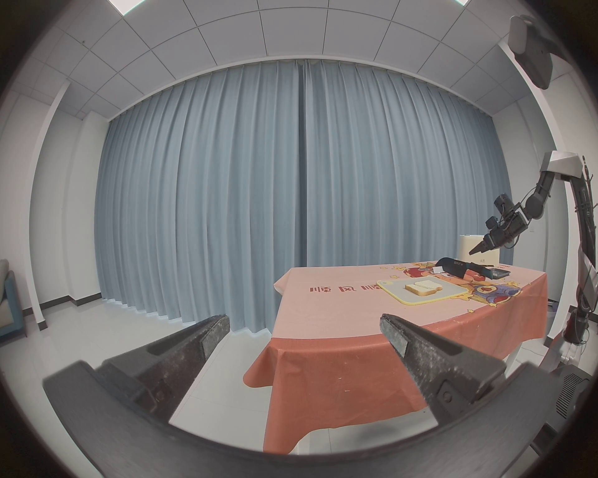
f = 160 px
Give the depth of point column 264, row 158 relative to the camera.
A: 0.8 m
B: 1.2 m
B: 1.2 m
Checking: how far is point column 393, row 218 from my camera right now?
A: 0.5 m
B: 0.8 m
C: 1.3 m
C: 1.3 m
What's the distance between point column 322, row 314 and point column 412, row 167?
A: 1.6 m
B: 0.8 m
A: 1.6 m
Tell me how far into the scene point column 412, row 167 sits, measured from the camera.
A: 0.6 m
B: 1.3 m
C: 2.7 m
B: 1.3 m
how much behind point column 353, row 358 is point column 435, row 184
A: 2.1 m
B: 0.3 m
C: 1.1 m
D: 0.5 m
C: 1.1 m
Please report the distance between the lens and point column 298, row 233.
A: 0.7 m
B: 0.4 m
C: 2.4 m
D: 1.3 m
D: 1.3 m
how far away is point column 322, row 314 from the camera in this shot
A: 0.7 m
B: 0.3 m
B: 0.3 m
